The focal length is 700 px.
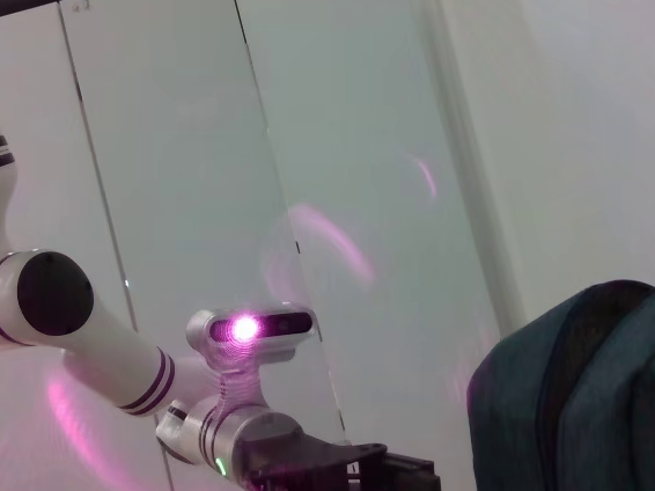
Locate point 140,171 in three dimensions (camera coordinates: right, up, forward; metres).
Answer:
(-0.410, 0.162, 1.545)

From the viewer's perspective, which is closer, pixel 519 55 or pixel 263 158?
pixel 519 55

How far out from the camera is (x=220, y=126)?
5.088 feet

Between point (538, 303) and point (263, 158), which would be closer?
point (538, 303)

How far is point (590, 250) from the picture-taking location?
103.3 cm

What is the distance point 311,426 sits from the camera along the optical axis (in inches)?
59.60

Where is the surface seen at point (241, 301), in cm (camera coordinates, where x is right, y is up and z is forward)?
(-18.8, -12.3, 153.1)

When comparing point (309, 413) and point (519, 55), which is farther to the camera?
point (309, 413)

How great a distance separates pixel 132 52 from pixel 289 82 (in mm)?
362

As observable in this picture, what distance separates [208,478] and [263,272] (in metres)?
0.443

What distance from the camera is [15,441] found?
4.801ft

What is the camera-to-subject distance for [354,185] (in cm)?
150.6

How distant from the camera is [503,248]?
1.364m

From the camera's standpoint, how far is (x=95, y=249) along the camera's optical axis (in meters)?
1.523

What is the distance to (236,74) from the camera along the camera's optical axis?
1561mm

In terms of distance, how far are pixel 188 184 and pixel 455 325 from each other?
2.152 ft

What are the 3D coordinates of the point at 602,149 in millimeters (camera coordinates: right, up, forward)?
(367, 128, 937)

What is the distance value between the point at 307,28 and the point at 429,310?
672 mm

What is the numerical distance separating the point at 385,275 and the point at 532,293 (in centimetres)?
33.4

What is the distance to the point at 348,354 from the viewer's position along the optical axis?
1.518 m

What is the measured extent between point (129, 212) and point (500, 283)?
0.808 metres
